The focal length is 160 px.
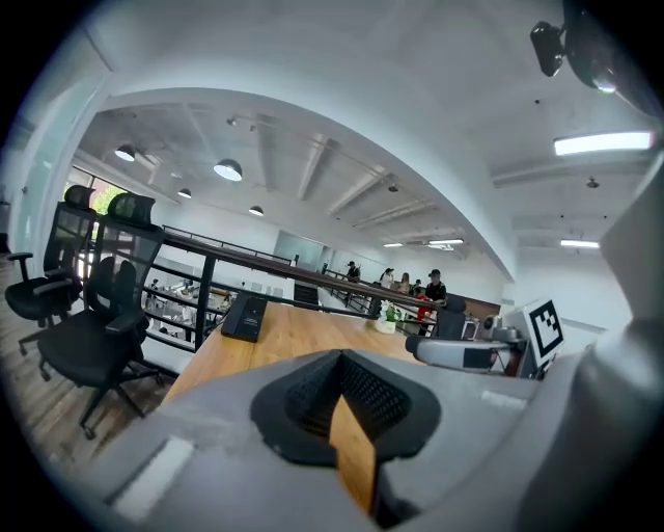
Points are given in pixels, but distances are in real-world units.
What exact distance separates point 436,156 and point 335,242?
448.2 cm

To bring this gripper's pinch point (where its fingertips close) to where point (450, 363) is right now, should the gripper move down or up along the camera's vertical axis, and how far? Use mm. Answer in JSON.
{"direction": "down", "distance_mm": 35}

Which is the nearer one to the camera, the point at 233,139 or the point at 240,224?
the point at 233,139

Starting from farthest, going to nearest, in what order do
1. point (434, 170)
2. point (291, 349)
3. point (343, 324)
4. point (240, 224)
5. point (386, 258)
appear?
point (386, 258) > point (240, 224) > point (434, 170) > point (343, 324) > point (291, 349)

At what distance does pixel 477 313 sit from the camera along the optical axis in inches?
145.13

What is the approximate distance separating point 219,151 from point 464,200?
546.0 centimetres

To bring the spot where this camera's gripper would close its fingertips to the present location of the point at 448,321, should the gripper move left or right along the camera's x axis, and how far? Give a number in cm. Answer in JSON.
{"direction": "right", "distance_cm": 113.8}

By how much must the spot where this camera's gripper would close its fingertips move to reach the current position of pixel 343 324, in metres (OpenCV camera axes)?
(0.045, 0.269, 0.773)

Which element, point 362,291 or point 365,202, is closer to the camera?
point 362,291

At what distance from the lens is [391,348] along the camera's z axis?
69.9 cm

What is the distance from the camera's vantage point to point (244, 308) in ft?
1.663

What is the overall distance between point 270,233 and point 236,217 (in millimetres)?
1359

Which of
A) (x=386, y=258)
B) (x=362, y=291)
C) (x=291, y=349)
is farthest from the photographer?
(x=386, y=258)

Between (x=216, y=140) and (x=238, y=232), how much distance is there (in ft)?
9.679

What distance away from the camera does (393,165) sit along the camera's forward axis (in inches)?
49.85

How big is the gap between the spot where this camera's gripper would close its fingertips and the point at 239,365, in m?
0.379

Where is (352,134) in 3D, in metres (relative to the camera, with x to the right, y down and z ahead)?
(0.143, -1.103, 1.049)

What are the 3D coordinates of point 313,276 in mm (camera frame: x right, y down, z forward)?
(-140, 51, 1044)

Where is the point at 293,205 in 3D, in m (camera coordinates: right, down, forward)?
(-1.497, -2.307, 5.316)

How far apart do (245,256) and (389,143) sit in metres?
1.488

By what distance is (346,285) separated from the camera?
3.666ft

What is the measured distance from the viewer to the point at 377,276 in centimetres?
581.5

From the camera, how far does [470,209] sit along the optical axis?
1.659 meters

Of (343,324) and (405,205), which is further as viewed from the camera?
(405,205)

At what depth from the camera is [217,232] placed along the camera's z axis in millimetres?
4619

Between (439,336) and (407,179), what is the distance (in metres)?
1.577

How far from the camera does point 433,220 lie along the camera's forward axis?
4089 millimetres
